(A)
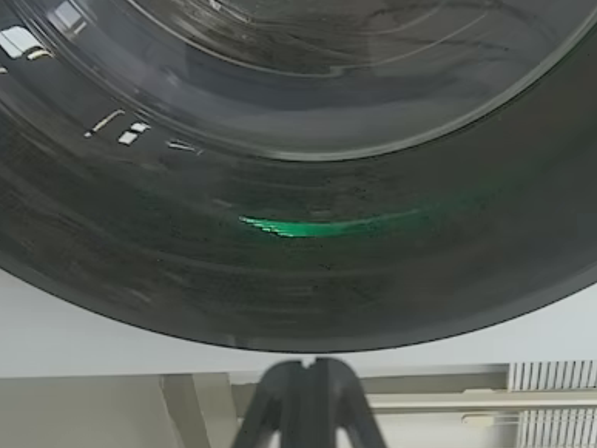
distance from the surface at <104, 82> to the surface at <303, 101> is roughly 4.1 inches
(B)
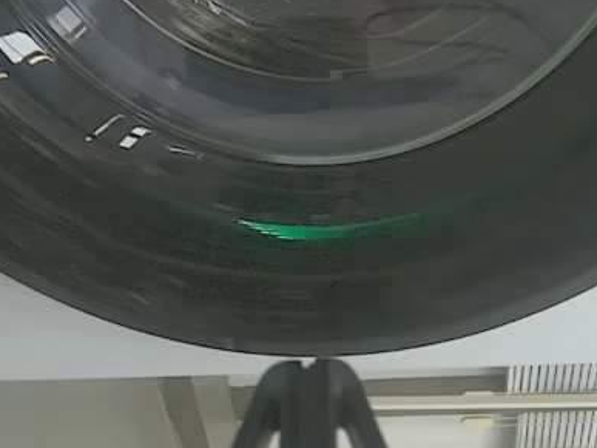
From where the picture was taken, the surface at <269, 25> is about 16.0 inches away.
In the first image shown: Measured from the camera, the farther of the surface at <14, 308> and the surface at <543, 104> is the surface at <14, 308>.
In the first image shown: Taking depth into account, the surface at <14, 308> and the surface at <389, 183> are 8.8 inches apart.
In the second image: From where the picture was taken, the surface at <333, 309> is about 15.5 inches away.
